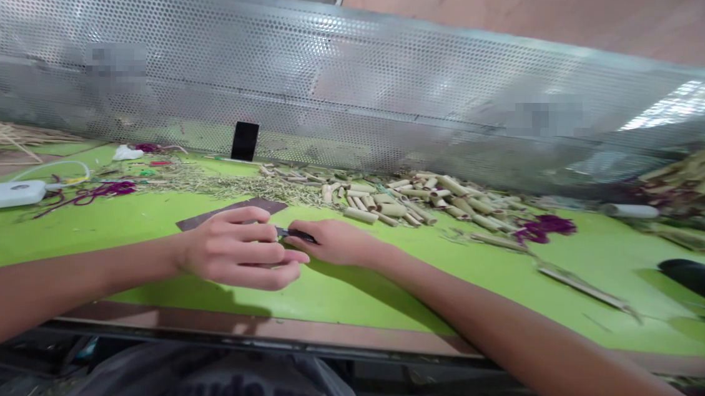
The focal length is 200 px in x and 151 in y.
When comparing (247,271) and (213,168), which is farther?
(213,168)

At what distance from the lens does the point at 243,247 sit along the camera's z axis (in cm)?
13.7

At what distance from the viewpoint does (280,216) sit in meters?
0.379

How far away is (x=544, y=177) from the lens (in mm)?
1539

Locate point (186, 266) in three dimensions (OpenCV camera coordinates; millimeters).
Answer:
(-150, 90, 152)

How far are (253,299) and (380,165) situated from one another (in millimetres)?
795

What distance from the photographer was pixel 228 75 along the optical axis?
196.7 cm

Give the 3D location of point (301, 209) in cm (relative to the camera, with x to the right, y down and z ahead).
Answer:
(-10.8, 3.6, 43.8)

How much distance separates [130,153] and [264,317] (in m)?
0.602

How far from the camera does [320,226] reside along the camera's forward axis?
1.020 ft

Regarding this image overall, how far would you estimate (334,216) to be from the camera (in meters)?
0.470

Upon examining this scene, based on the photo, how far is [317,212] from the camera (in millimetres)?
454

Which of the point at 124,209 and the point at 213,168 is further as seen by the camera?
the point at 213,168

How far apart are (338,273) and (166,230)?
0.913ft

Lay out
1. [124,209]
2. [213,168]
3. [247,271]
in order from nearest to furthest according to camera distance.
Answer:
[247,271] → [124,209] → [213,168]

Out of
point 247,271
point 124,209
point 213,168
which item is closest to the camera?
point 247,271

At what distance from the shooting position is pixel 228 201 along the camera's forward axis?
367 millimetres

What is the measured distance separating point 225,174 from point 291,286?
39.7 cm

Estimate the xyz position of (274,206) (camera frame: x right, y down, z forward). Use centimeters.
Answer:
(-16.1, 2.8, 41.1)

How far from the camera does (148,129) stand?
1.912ft

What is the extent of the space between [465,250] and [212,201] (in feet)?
1.718

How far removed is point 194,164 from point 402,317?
61.5 cm
